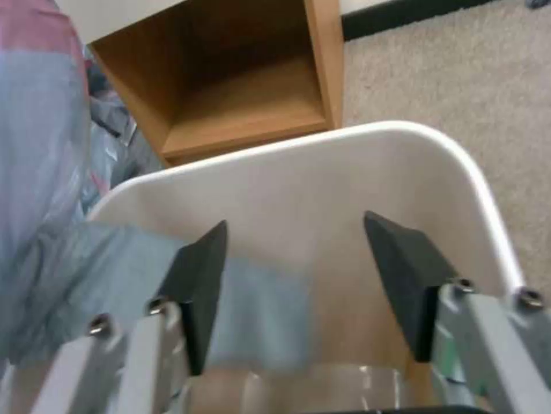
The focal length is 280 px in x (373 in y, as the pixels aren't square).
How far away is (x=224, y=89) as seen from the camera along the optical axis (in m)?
0.699

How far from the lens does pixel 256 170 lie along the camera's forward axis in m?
0.216

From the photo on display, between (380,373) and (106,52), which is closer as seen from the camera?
(380,373)

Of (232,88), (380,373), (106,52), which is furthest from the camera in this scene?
(232,88)

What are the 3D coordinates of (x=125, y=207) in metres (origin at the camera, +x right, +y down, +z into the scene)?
(-0.129, 0.000, 0.240)

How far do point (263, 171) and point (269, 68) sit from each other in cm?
51.7

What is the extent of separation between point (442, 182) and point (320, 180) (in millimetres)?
81

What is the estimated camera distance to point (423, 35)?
2.258 ft

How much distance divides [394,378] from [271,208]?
0.253m

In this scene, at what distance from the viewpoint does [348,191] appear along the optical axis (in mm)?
216

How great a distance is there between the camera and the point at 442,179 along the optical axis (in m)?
0.166

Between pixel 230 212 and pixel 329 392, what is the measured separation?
0.822 feet

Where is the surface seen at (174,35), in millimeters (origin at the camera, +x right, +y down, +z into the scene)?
(-256, -328, 713)

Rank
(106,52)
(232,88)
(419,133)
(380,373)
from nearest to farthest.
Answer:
1. (419,133)
2. (380,373)
3. (106,52)
4. (232,88)

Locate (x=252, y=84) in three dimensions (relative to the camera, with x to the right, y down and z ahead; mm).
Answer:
(-53, -219, 670)

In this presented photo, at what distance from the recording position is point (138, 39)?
0.590 meters

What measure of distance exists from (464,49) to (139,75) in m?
0.716

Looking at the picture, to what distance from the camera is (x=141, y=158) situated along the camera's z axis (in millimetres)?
799

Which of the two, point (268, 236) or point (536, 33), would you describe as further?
point (536, 33)

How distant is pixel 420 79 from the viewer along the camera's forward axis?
622 mm

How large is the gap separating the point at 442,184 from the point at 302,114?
0.419 metres

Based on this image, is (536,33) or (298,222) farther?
(536,33)

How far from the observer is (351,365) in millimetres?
379
